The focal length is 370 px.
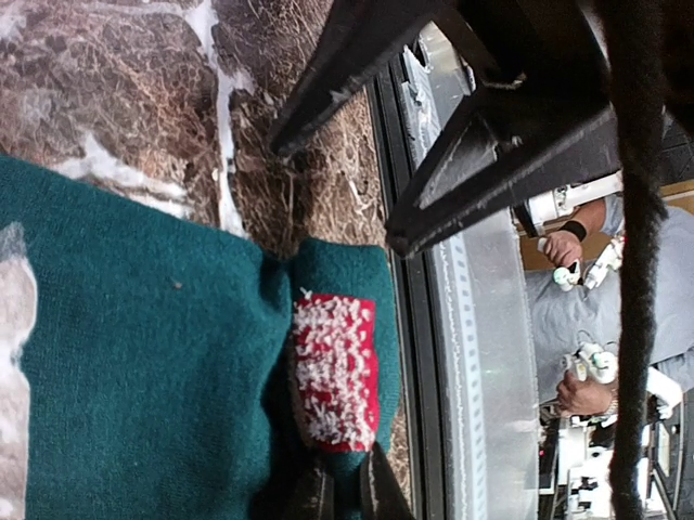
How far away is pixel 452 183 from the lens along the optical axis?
0.112 metres

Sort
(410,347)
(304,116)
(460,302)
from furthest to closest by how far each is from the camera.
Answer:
1. (460,302)
2. (410,347)
3. (304,116)

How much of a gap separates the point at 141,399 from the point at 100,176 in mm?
48

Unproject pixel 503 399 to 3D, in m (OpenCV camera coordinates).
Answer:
(0.159, 0.133, 0.318)

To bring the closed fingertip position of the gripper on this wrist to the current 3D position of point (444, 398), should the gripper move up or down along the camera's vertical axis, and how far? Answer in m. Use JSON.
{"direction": "down", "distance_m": 0.027}

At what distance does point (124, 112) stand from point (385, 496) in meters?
0.104

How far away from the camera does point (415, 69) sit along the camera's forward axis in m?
0.296

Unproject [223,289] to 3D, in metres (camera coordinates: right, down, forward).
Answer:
(-0.027, 0.007, 0.085)

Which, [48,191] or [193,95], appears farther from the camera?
[193,95]

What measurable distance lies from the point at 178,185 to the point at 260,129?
42 mm

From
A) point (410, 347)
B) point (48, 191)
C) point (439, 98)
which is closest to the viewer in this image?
point (48, 191)

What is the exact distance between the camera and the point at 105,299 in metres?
0.063

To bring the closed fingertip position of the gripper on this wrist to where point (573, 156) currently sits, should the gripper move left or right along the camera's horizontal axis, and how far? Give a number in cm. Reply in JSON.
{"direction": "right", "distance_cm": 5.8}

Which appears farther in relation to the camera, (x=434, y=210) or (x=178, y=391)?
(x=434, y=210)

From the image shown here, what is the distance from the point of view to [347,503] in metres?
0.073

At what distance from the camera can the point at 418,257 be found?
20.7 centimetres

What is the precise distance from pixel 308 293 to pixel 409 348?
9.9cm

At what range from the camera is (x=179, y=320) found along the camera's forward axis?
0.075 m

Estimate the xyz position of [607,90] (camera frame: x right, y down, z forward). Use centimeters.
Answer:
(7.5, -4.8, 7.7)

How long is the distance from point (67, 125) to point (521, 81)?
133 millimetres

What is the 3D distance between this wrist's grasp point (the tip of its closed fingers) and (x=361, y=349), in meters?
0.030

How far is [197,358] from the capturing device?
0.075m

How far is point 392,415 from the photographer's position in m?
0.095

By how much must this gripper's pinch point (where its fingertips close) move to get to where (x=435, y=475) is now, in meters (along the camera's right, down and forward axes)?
(0.051, 0.064, 0.084)

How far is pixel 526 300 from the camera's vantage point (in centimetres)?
57.7

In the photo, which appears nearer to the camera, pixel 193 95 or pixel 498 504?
pixel 193 95

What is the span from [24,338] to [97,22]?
80 millimetres
